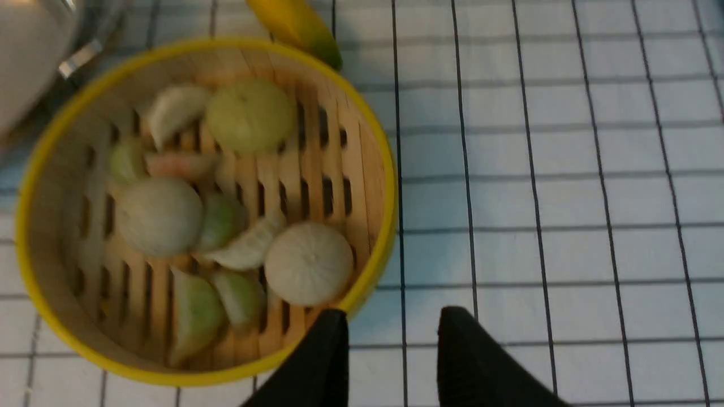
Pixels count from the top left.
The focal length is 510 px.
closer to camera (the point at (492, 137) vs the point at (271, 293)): the point at (271, 293)
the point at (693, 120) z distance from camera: 37.6 centimetres
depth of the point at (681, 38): 39.3 centimetres
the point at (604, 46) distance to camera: 39.1 centimetres
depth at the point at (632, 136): 37.3 centimetres
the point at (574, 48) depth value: 39.1 centimetres
